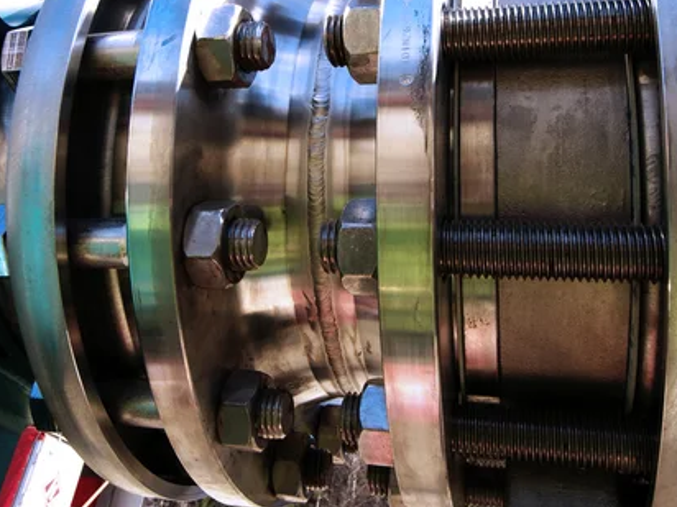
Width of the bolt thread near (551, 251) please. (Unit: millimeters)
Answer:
My estimate is 23 millimeters.
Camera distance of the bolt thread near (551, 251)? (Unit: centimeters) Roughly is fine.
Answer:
Roughly 37 centimeters.
